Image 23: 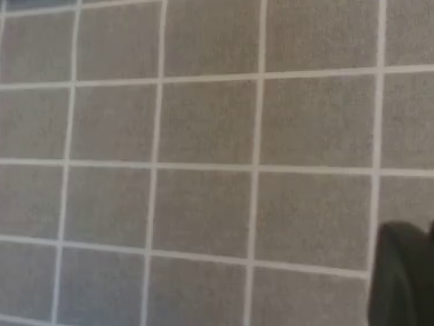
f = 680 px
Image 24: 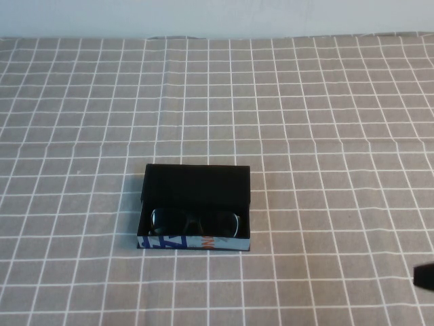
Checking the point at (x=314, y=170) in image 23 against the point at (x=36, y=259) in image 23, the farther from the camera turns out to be the point at (x=36, y=259) in image 23.
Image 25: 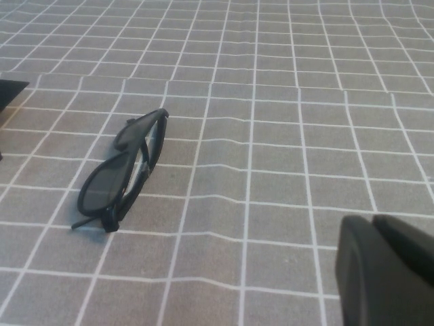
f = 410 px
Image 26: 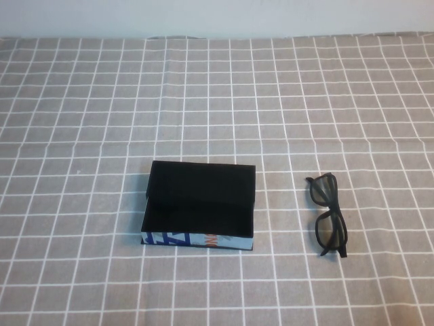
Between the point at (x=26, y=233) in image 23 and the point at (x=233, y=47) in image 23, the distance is 5.4 inches.
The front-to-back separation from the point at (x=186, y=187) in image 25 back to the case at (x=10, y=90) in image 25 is 3.1 inches.
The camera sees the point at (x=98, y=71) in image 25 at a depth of 19.7 inches.
